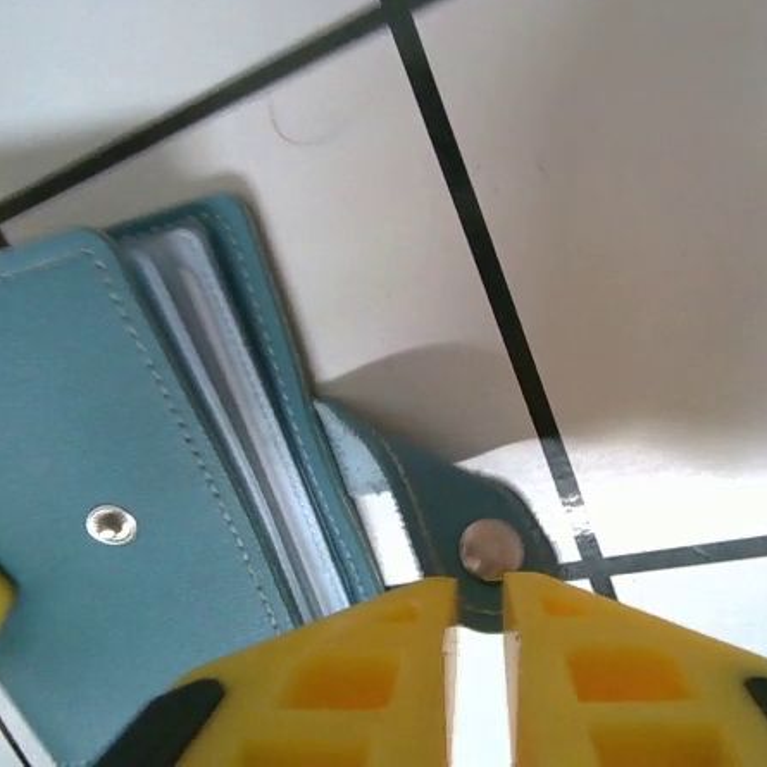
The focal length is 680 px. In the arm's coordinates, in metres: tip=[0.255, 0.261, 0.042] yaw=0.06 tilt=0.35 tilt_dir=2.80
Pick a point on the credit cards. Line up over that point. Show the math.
Credit cards: at (252, 440)
Going straight down, the gripper lands at: (537, 493)
Gap right in the image ≈ -0.052 m
Gap up in the image ≈ 0.009 m
Image right, in the arm's axes = (cos(yaw), sin(yaw)) = (cos(0.06), sin(0.06)) = (0.998, 0.060)
Image up, in the arm's axes = (-sin(yaw), cos(yaw)) = (-0.060, 0.998)
Move = gap right × image right + gap up × image up = -0.052 × (0.998, 0.060) + 0.009 × (-0.060, 0.998) = (-0.052, 0.006) m
Goal = tip + move = (0.255, 0.261) + (-0.052, 0.006) = (0.203, 0.267) m
Length of the move = √((-0.052)² + 0.006²) = 0.052 m
Lined up to begin with (within 0.02 m)? 0.052 ≥ 0.02, so no
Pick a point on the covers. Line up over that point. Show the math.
Covers: at (54, 423)
Going straight down, the gripper lands at: (537, 493)
Gap right in the image ≈ -0.082 m
Gap up in the image ≈ 0.015 m
Image right, in the arm's axes = (cos(yaw), sin(yaw)) = (cos(0.06), sin(0.06)) = (0.998, 0.060)
Image up, in the arm's axes = (-sin(yaw), cos(yaw)) = (-0.060, 0.998)
Move = gap right × image right + gap up × image up = -0.082 × (0.998, 0.060) + 0.015 × (-0.060, 0.998) = (-0.083, 0.010) m
Goal = tip + move = (0.255, 0.261) + (-0.083, 0.010) = (0.172, 0.271) m
Length of the move = √((-0.083)² + 0.010²) = 0.084 m
Lined up to begin with (within 0.02 m)? 0.084 ≥ 0.02, so no
